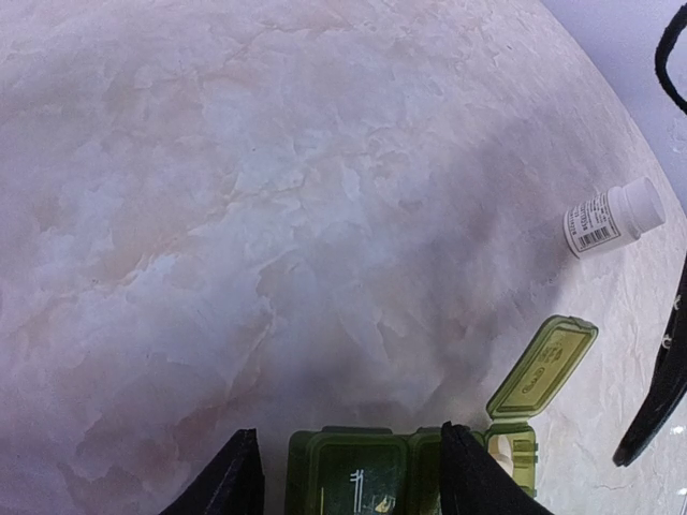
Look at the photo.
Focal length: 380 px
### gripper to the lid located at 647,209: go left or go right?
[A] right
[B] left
A

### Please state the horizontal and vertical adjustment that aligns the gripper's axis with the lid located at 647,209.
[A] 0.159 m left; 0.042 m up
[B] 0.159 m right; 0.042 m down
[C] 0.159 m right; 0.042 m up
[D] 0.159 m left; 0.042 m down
C

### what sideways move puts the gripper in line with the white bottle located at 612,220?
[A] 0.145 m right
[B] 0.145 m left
A

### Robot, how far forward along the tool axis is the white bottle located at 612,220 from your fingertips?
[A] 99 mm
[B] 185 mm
A

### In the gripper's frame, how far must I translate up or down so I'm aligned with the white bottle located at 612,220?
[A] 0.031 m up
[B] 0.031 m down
A

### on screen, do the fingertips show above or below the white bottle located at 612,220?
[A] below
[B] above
A

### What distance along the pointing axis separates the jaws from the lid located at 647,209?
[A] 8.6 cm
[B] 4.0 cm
A

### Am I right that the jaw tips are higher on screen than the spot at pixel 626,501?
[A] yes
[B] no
A

